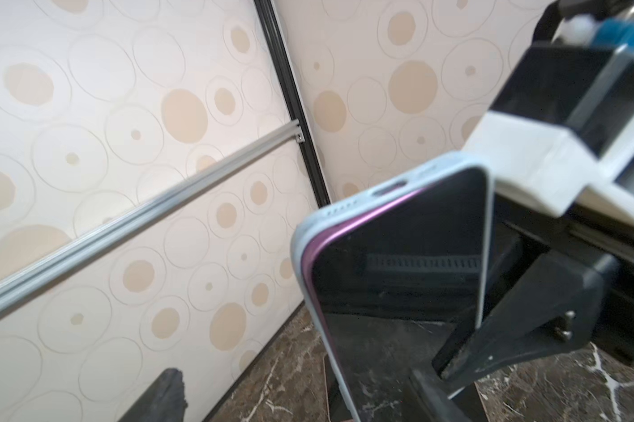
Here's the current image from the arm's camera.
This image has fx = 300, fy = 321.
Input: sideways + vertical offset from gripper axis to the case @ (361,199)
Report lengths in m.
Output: Right 0.024 metres; up 0.047 metres.
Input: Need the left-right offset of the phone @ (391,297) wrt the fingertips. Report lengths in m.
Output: Right 0.039 metres.
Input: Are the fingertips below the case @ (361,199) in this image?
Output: Yes.
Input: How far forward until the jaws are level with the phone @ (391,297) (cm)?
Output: 2.7 centimetres.
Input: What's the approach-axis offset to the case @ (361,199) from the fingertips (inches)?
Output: 1.1 inches.
